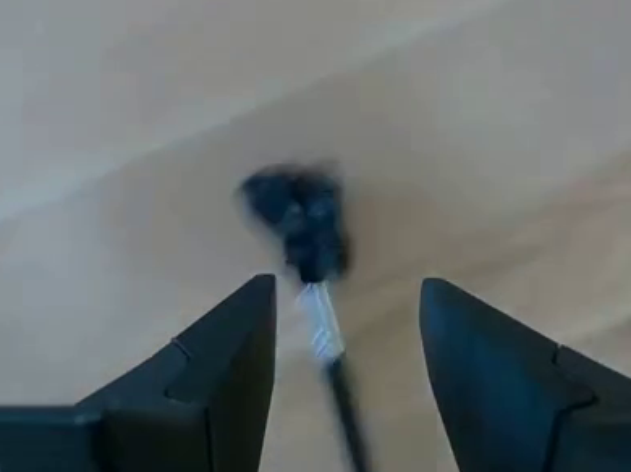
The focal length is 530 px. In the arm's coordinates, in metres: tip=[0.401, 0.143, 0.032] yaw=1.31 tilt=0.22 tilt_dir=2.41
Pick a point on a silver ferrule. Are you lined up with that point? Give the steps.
Silver ferrule: at (327, 340)
Where the gripper would land: (347, 282)
Error right in the image ≈ -0.004 m
Error up in the image ≈ -0.015 m
Image right, in the arm's axes = (cos(yaw), sin(yaw)) = (cos(1.31), sin(1.31)) = (0.258, 0.966)
Image up, in the arm's axes = (-sin(yaw), cos(yaw)) = (-0.966, 0.258)
Move = error right × image right + error up × image up = -0.004 × (0.258, 0.966) + (-0.015) × (-0.966, 0.258) = (0.013, -0.008) m
Target = tip + move = (0.401, 0.143) + (0.013, -0.008) = (0.414, 0.135) m
Length of the move = √(0.013² + (-0.008)²) = 0.015 m
Lined up (within 0.02 m)? 0.015 < 0.02, so yes
